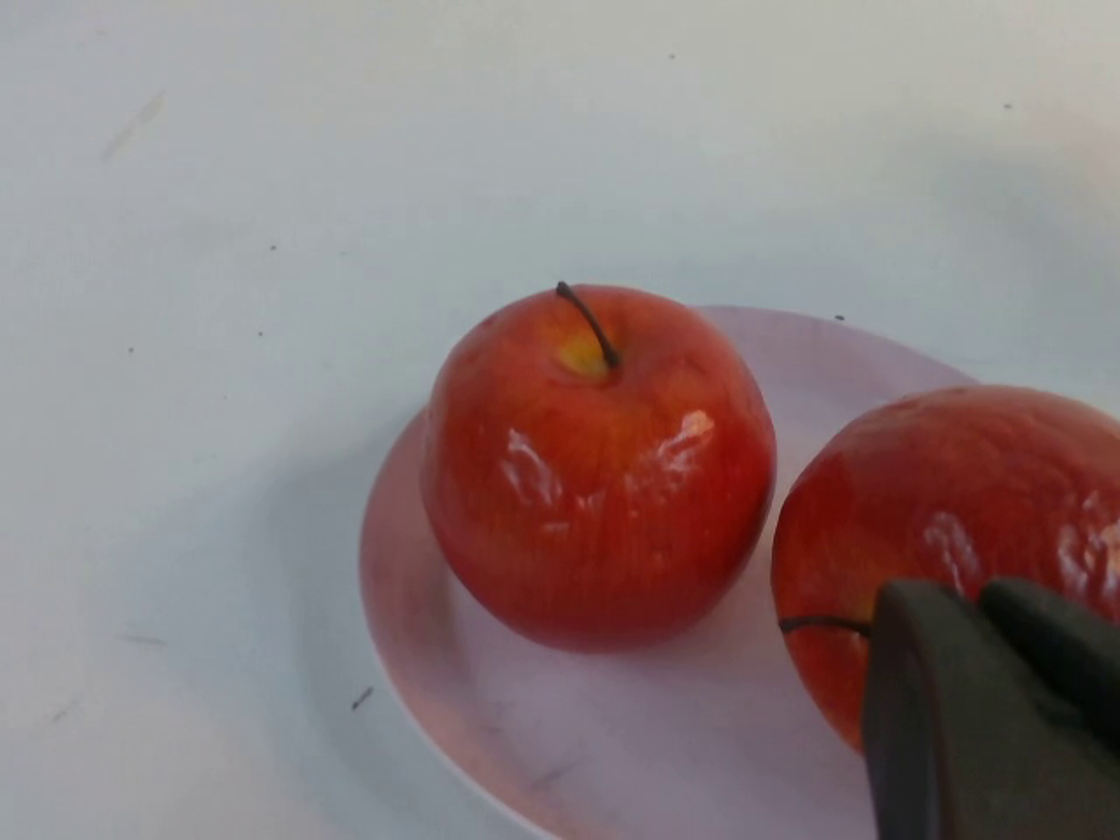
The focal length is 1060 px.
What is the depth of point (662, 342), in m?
0.227
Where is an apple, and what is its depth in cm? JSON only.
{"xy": [597, 459], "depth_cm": 20.6}
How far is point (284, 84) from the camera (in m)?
0.468
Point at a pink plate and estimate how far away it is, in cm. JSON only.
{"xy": [697, 739], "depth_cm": 23.3}
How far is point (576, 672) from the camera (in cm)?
24.5
